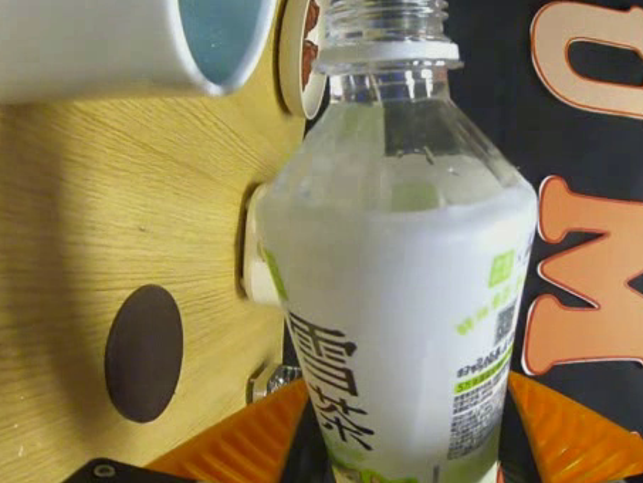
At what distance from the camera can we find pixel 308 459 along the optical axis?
109mm

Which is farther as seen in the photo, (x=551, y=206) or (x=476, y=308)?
(x=551, y=206)

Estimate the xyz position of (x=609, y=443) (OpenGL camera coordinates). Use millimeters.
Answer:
(65, -60, -87)

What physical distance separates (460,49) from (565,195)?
34.4 cm

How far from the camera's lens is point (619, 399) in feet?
2.15

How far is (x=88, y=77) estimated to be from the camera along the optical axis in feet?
0.22

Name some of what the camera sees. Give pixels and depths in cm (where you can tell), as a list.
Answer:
- round coaster (298,44)
- bottle (403,279): 7.8 cm

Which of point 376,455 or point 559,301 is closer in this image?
point 376,455

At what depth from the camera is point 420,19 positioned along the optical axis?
79mm

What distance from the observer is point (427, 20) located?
8.0cm

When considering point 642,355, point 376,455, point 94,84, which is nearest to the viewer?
point 94,84

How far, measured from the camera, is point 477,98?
70.6cm

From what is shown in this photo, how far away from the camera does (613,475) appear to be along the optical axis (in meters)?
0.07

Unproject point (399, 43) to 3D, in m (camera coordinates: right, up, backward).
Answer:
(0.014, 0.043, -0.079)

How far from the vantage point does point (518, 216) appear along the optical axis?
0.254 feet

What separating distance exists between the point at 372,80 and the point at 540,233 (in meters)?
0.67

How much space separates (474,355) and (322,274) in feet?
0.12
